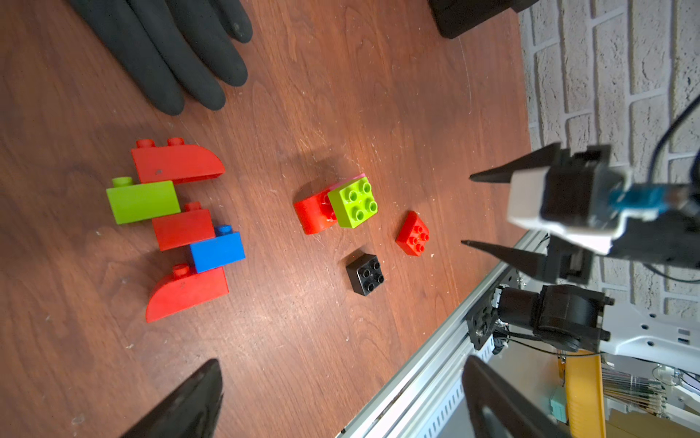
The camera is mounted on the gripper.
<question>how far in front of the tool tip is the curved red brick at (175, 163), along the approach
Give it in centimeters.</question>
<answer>To be level with the curved red brick at (175, 163), the gripper must still advance 9.1 cm.</answer>
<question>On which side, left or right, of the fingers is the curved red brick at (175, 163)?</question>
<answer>Compared with the jaws, the curved red brick at (175, 163) is off to the left.</answer>
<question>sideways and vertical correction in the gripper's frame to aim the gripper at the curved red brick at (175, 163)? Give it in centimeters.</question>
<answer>In gripper coordinates, pointing the fingers straight at the curved red brick at (175, 163) calls for a shift of 10.6 cm left and 5.0 cm up.</answer>
